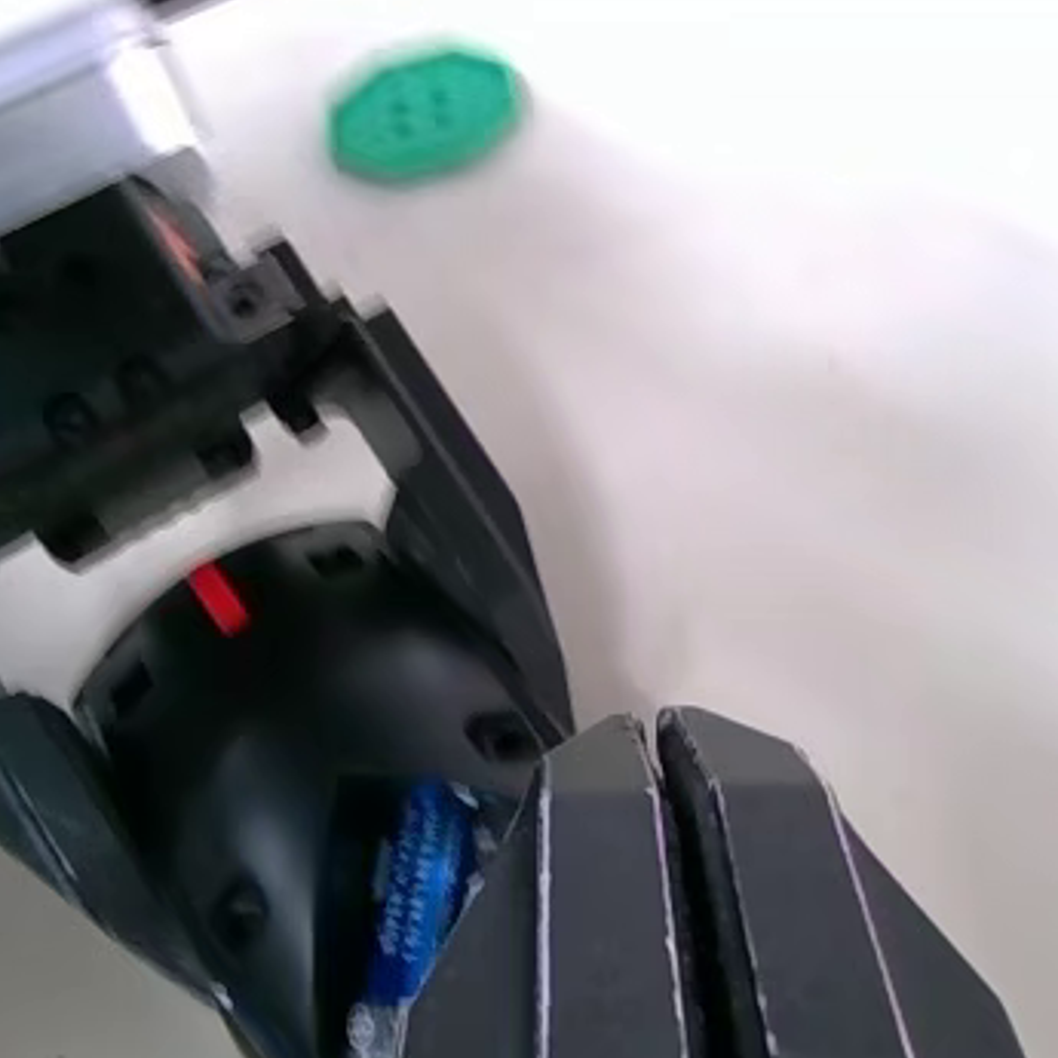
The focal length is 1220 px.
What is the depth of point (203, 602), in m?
0.176
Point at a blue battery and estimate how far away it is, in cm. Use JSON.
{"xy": [427, 863], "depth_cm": 15.3}
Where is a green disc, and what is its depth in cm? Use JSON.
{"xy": [427, 111], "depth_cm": 28.3}
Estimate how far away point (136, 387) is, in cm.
16.1
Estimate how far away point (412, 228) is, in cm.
26.5
